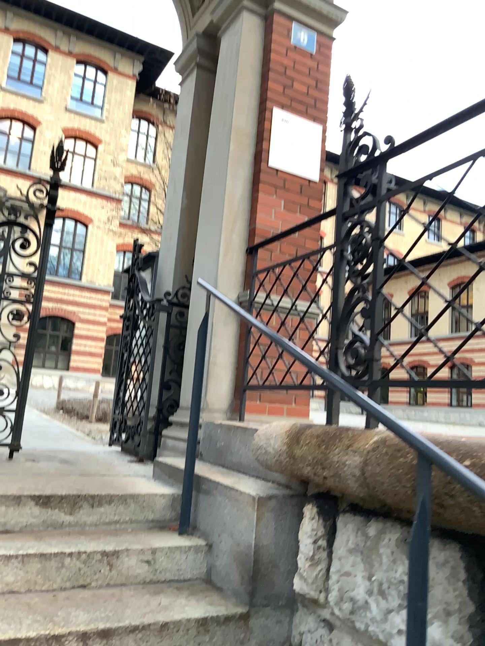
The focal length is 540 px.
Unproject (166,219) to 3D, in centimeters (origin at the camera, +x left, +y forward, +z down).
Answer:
(59, 423, -76)

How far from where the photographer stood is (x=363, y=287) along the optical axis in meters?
2.01

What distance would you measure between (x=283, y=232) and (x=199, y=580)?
5.44 feet

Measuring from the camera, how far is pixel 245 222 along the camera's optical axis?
3412 millimetres

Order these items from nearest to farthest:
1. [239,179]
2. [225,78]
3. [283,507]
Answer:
[283,507], [239,179], [225,78]

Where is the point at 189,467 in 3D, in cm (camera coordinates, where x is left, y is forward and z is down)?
(25, 259, 73)

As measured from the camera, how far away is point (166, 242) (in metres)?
4.18

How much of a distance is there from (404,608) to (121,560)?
1.10 metres

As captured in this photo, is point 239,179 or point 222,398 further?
point 239,179

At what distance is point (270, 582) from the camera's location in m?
1.94

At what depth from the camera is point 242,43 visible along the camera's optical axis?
12.1ft

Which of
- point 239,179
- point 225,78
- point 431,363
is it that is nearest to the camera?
point 431,363

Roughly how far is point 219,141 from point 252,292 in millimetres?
1174

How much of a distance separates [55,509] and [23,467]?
1.78 feet

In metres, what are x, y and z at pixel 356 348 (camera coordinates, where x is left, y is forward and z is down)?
(-0.43, 2.02, 0.12)

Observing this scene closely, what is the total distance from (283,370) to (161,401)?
1082mm

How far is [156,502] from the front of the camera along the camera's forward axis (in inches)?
97.9

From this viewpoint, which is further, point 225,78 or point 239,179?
point 225,78

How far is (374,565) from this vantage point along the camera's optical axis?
5.09 feet

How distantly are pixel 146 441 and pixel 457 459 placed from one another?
247 centimetres

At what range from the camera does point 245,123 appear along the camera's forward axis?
3.58m

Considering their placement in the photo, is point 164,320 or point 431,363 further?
point 164,320

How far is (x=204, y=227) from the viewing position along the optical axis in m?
3.60
